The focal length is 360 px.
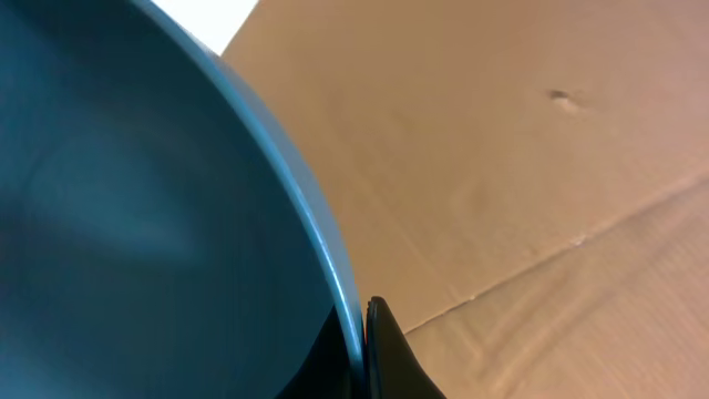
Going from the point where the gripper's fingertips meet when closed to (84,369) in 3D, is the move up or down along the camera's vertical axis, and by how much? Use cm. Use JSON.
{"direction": "down", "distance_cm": 3.2}

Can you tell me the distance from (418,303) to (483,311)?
69 mm

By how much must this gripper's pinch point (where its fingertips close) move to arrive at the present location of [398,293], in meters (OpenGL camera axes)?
(0.053, -0.073, -0.312)

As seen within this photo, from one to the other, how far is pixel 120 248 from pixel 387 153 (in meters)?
0.28

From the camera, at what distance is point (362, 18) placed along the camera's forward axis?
0.36 meters

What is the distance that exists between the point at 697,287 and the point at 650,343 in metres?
0.06

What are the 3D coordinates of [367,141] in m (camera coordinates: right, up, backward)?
(0.017, 0.060, -0.386)

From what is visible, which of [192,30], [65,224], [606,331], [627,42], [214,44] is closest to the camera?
[65,224]

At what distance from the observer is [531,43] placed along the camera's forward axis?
0.990 ft

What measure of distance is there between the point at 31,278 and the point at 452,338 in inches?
14.38

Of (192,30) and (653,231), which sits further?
(192,30)

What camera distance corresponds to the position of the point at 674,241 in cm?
28.9

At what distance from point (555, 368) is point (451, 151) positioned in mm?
237

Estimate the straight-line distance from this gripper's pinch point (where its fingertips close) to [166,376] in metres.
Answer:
0.09

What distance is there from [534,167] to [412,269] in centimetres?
16.1

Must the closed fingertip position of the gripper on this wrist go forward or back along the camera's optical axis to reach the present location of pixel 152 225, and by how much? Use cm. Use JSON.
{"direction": "forward", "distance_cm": 3.5}

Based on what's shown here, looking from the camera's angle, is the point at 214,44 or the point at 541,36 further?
the point at 214,44

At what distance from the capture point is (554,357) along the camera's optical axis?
34.9cm

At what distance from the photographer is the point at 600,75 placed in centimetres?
28.6

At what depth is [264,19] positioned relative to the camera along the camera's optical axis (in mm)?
413

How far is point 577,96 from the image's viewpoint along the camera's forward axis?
29.6 cm

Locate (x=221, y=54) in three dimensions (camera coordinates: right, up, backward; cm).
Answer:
(-16.5, 18.0, -45.2)

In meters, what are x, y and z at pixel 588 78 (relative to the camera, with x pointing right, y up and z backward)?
(0.193, 0.097, -0.290)

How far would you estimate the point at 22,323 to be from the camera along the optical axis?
139mm

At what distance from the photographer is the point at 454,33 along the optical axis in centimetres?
32.6

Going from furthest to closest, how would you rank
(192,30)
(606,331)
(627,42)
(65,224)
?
1. (192,30)
2. (606,331)
3. (627,42)
4. (65,224)

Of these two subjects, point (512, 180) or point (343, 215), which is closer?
point (512, 180)
